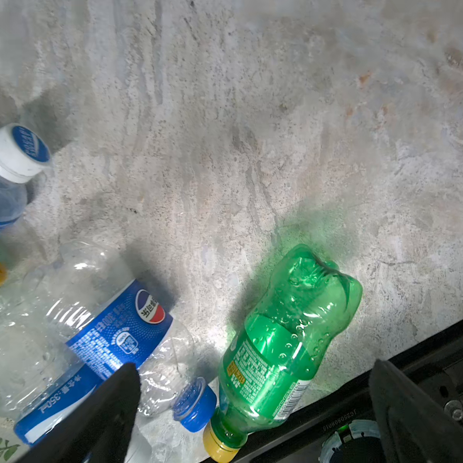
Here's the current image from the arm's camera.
Which side of the white cap at 14,151 do I nudge, left or right, so it ends up farther from the middle of the image? Return JSON. -> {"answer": "right"}
If this photo were mirrored horizontally, which would appear on the left, the bottle at 304,311 or the white cap at 14,151? Return JSON. -> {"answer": "the bottle"}
Which way should the wrist camera pan, right or left, to bring the bottle at 304,311 to the middle of the image? Return JSON. -> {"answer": "right"}
